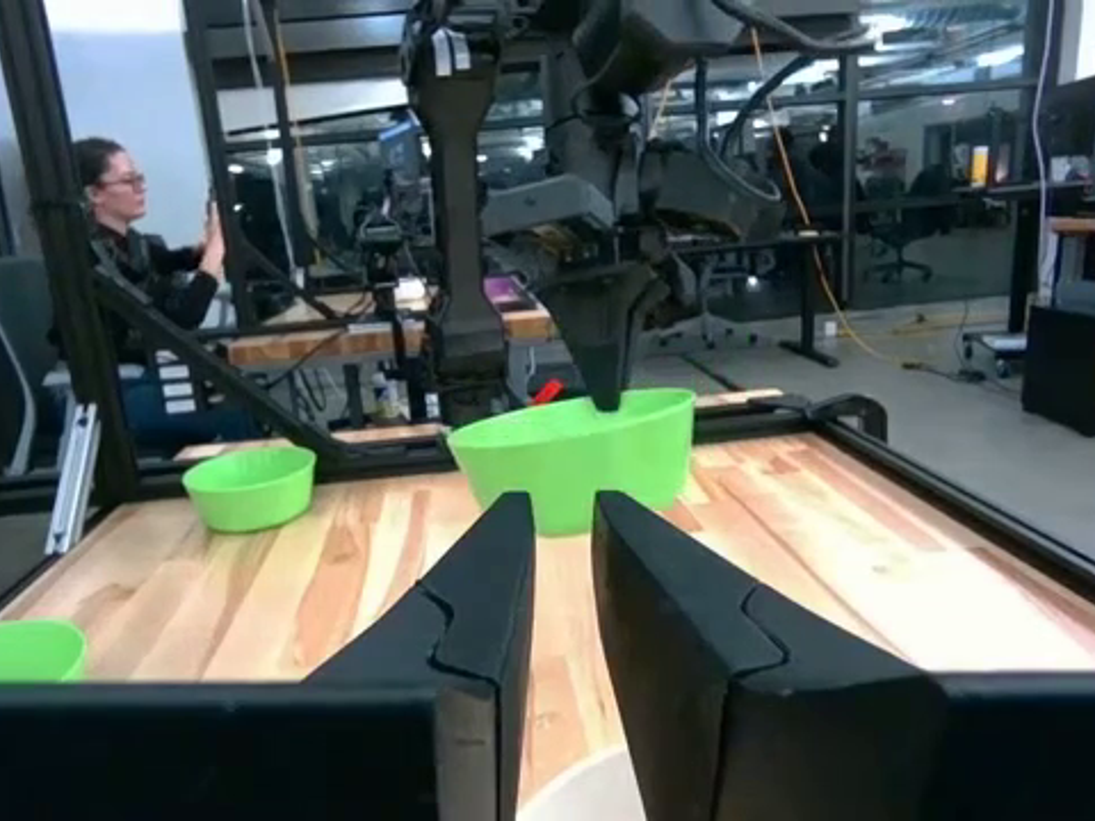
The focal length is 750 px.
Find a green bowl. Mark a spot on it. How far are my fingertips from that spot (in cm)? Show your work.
Where the fingertips would meet: pixel (577, 534), depth ≈ 10.9 cm
Green bowl: pixel (562, 452), depth ≈ 29.6 cm
Ahead = object depth − fingertip depth = 29.6 − 10.9 = 18.7 cm
Right of the fingertips ≈ 1.2 cm
Down from the fingertips ≈ -0.1 cm
Distance = √(ahead² + right² + down²) = √(18.7² + 1.2² + (-0.1)²) = 18.7 cm
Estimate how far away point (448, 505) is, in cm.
68.7
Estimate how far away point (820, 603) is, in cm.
46.9
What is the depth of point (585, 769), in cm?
25.5
